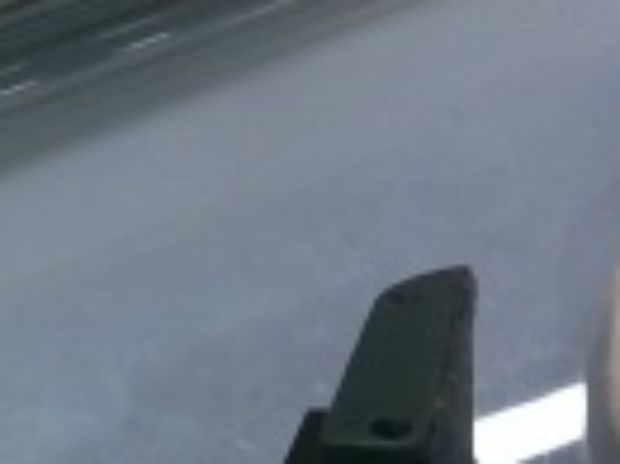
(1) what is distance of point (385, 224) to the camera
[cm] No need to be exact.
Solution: 13 cm
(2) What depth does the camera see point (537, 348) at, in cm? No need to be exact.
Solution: 12 cm
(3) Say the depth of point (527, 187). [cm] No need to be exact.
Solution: 13 cm
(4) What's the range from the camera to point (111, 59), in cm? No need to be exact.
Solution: 15 cm
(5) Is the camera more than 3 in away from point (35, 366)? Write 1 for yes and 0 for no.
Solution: 1
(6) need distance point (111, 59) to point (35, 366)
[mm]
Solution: 45 mm
